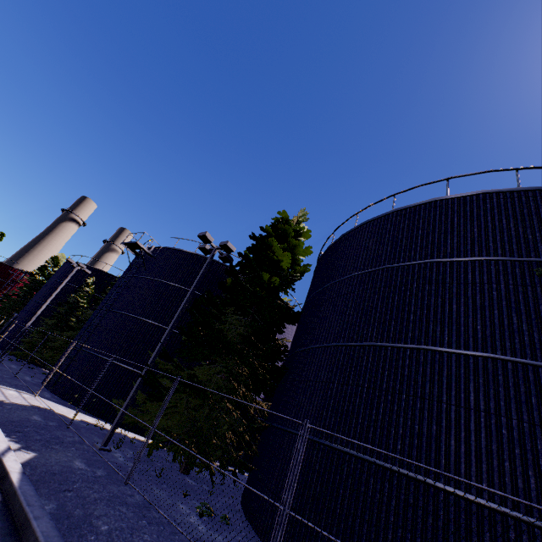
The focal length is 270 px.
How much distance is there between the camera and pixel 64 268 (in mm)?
35688

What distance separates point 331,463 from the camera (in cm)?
750

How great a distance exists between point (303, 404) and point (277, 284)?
19.5 ft

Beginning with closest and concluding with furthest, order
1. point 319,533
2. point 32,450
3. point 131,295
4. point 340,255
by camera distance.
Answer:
point 319,533 < point 32,450 < point 340,255 < point 131,295

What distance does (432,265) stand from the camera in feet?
29.6

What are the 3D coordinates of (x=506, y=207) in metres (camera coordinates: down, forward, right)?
(-2.13, 9.04, 7.84)

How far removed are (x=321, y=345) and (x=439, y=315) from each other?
424 cm

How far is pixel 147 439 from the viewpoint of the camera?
27.8 feet

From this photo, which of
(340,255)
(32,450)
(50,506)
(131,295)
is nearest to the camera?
(50,506)

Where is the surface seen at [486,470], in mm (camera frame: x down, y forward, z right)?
(4163, 5656, 4498)

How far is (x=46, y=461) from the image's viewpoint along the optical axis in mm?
7449

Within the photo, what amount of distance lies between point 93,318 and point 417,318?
21027mm

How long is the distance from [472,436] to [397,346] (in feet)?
8.53

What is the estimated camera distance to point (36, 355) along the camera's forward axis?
2470 cm

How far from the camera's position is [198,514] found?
795 cm

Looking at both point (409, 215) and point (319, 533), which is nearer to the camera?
point (319, 533)

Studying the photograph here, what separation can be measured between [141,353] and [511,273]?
18.9 m

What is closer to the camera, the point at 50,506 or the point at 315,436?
the point at 50,506

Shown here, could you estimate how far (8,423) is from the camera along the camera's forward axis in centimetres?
958

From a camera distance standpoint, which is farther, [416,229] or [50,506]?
[416,229]

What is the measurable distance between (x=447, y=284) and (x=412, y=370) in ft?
9.62

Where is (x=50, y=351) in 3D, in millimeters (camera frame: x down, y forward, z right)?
(8090, 27109, -22069)

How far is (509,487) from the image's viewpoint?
5383mm
